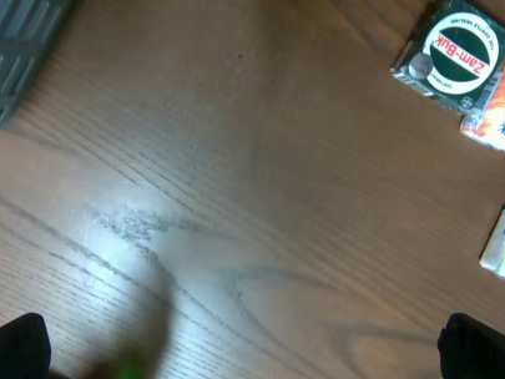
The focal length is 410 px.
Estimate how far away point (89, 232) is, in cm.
33.3
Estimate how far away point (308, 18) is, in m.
0.30
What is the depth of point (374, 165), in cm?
32.9
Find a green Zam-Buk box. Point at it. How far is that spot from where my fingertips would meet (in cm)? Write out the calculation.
Where the fingertips would meet: at (237, 338), depth: about 9.5 cm
Green Zam-Buk box: at (458, 46), depth: about 28.7 cm
Forward = object depth - fingertip depth = 28.7 - 9.5 = 19.2 cm
Right of the fingertips: about 15.6 cm
Down from the fingertips: about -14.0 cm
Straight-line distance = sqrt(forward^2 + right^2 + down^2) = sqrt(19.2^2 + 15.6^2 + (-14.0)^2) = 28.4 cm
